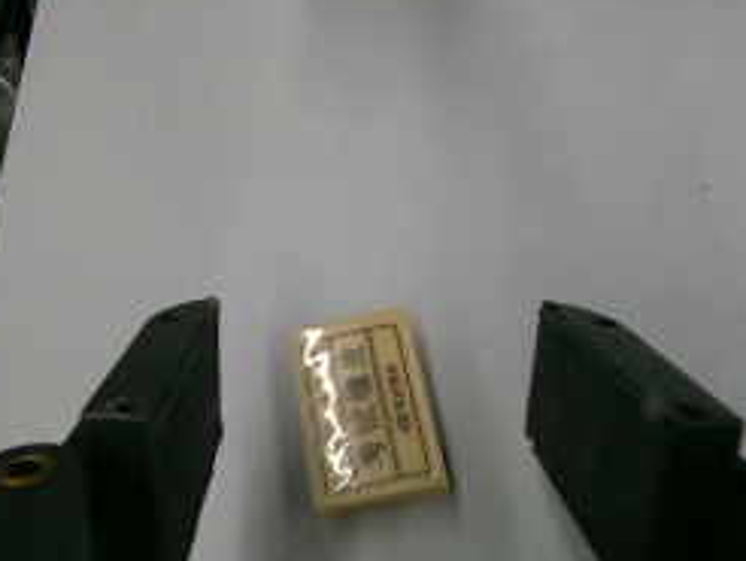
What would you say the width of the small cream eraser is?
22mm
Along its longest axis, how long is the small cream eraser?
33mm
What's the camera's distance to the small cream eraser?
113mm
